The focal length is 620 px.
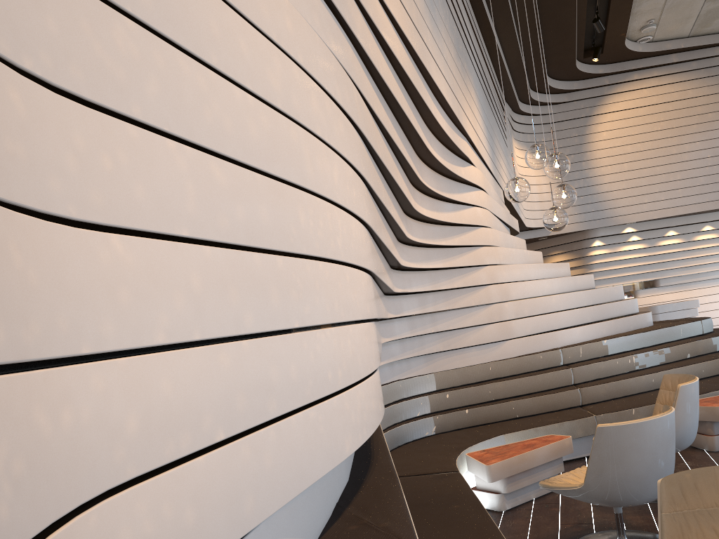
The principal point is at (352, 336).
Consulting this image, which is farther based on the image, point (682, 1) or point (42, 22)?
point (682, 1)

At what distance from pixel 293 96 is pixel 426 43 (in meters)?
2.55

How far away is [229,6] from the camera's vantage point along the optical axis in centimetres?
137

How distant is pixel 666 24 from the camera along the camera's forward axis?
11.6 meters

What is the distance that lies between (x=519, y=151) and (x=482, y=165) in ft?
23.4

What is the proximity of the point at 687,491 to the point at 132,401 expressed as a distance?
1965mm

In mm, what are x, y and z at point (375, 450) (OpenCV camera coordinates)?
(94, 467, 2542)

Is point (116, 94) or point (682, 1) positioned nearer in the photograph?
point (116, 94)

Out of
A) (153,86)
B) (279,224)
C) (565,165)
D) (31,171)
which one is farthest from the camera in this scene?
(565,165)

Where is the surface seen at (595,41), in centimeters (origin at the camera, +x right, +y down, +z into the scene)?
(461, -560, 1176)

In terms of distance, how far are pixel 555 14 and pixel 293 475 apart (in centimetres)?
1043

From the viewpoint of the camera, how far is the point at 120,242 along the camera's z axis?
904mm

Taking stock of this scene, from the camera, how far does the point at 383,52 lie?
9.53ft

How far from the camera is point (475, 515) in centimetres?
318

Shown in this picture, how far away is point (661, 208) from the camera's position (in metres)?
12.9

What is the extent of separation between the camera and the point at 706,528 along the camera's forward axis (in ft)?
6.86

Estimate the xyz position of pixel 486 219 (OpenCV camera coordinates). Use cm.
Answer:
(127, -111, 584)

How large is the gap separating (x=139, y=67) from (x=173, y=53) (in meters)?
0.12

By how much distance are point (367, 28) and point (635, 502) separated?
103 inches

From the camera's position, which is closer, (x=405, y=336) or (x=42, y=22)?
(x=42, y=22)

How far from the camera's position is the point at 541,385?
578cm

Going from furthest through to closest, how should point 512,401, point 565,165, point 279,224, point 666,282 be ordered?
1. point 666,282
2. point 512,401
3. point 565,165
4. point 279,224

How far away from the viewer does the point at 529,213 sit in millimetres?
12722
